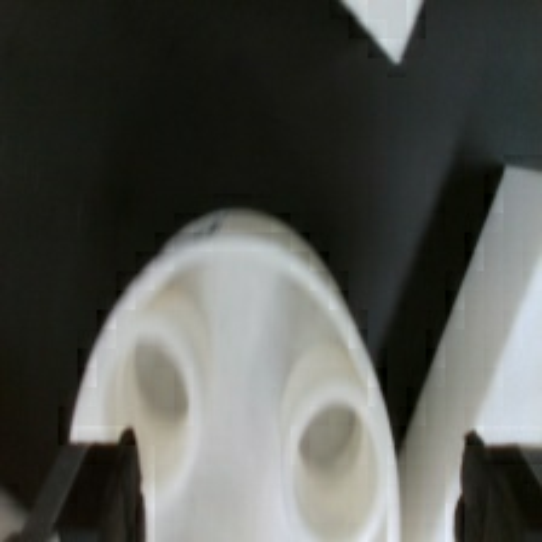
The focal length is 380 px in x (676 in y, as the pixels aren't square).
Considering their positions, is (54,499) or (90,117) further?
(90,117)

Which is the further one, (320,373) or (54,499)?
(320,373)

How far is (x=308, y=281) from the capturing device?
11.0 centimetres

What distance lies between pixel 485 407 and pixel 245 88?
0.311 ft

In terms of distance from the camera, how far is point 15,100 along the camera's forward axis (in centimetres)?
13.0

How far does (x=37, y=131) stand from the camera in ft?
0.430

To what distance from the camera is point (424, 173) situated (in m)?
0.137

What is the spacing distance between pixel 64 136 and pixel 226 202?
56 mm

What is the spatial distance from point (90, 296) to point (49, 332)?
0.67 inches

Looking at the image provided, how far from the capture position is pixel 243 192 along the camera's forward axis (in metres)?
0.135

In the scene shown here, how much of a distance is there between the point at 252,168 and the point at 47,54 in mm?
72

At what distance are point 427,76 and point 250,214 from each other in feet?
0.220

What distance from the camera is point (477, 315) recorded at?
0.419ft

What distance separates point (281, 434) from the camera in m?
0.126

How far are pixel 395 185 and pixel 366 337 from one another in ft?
0.108

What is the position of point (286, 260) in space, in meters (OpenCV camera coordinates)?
(0.003, -0.001, 0.109)

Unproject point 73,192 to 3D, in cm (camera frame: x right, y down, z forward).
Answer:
(-7.0, -1.5, 13.4)

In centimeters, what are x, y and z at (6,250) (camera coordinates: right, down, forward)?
(-9.5, -0.3, 13.5)

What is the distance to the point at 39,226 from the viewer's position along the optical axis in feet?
0.441

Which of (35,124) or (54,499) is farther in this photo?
(35,124)

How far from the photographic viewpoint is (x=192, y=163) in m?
0.134
